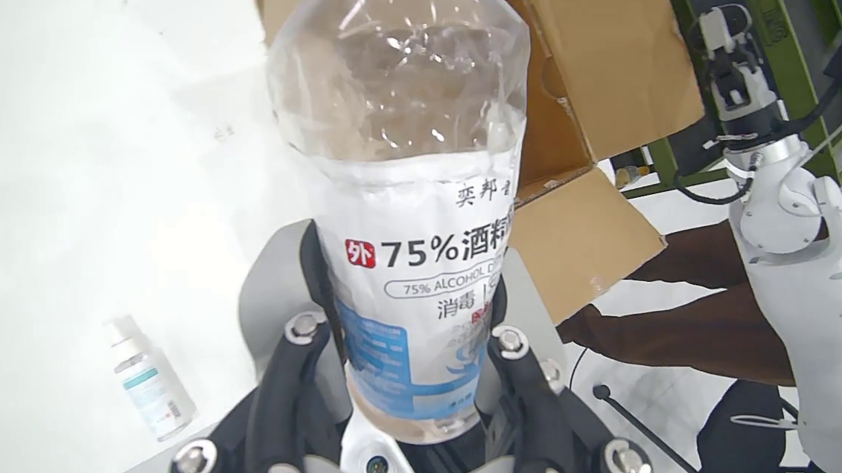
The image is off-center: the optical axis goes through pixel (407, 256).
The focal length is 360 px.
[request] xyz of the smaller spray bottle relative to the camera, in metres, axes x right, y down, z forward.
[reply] (-0.271, 0.160, 0.371)
